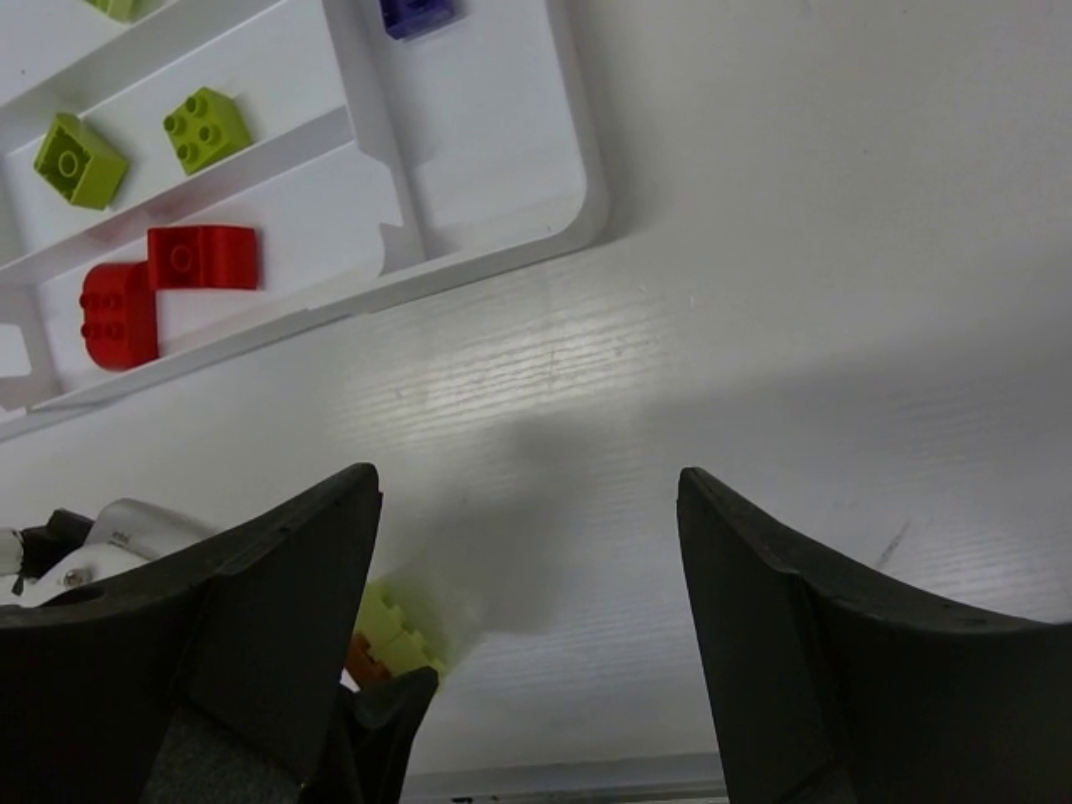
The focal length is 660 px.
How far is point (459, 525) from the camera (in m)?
0.32
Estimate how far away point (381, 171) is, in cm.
31.6
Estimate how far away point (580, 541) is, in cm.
30.4
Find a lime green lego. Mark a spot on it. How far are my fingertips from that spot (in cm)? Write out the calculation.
Where the fingertips would meet: at (524, 482), depth ≈ 14.9 cm
Lime green lego: at (76, 159), depth ≈ 34.4 cm
Forward = object depth − fingertip depth = 34.4 − 14.9 = 19.5 cm
Right of the fingertips ≈ -24.6 cm
Down from the fingertips ≈ -14.5 cm
Straight-line distance = √(forward² + right² + down²) = √(19.5² + (-24.6)² + (-14.5)²) = 34.6 cm
